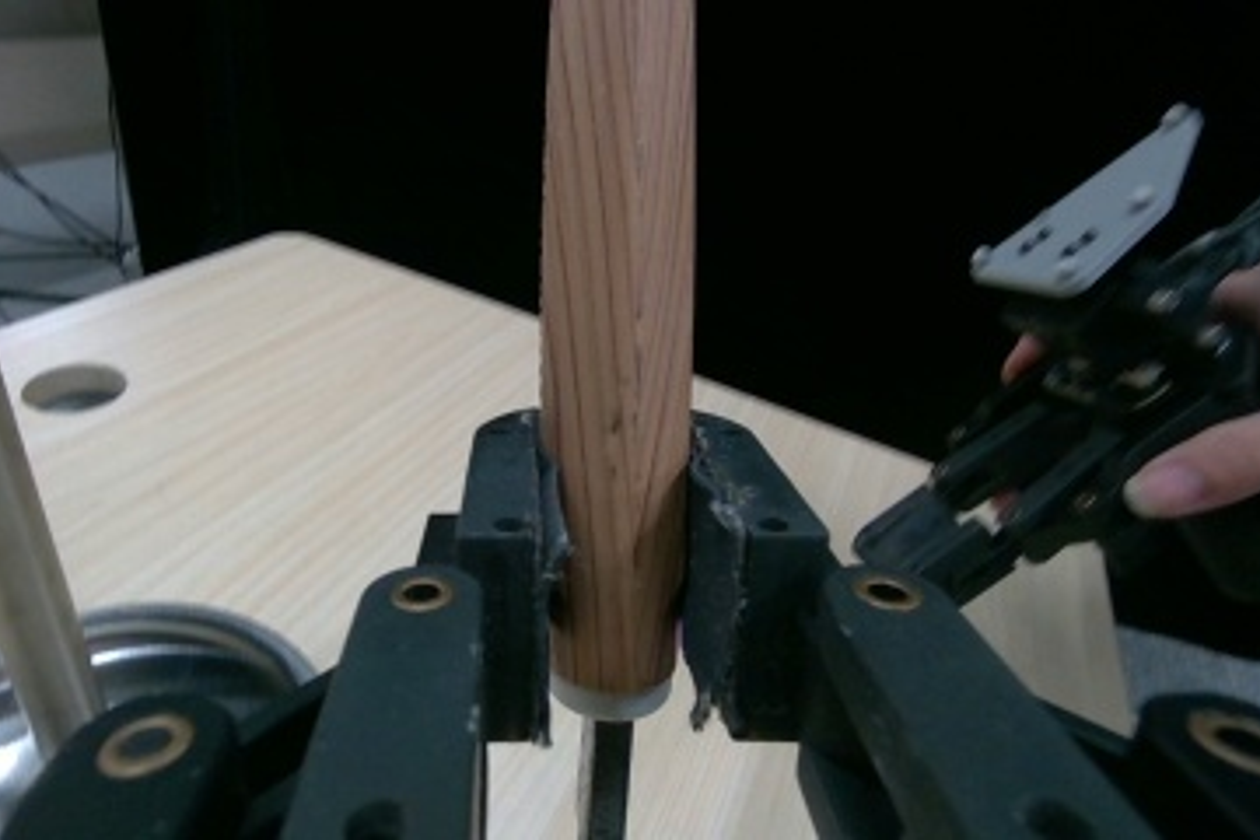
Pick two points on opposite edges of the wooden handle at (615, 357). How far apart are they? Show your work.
Real size ≈ 1.8 cm
Opposite edges: (545, 357), (692, 359)
Size in the image = √((692 − 545)² + (359 − 357)²) = 147 px
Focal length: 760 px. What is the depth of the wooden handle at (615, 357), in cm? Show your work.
Distance = focal length × real size / size in the image = 760 × 1.8 / 147 = 9.3 cm
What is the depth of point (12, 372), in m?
0.410
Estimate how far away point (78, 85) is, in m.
1.414
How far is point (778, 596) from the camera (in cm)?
7.9
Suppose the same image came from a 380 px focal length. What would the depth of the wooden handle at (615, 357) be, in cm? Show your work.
Distance = focal length × real size / size in the image = 380 × 1.8 / 147 = 4.7 cm
